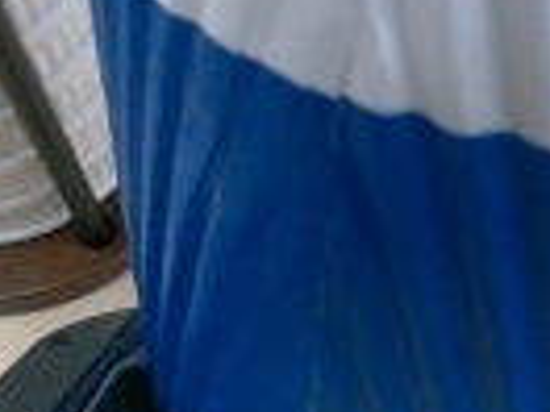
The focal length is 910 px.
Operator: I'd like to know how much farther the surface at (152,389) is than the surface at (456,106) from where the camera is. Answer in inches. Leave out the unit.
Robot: 1.7
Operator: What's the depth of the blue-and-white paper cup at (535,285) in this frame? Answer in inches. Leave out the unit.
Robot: 2.0
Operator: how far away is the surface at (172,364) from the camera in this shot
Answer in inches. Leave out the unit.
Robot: 3.0
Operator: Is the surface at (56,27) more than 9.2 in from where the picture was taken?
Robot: no
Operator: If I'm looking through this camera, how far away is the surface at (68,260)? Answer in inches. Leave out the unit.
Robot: 8.4
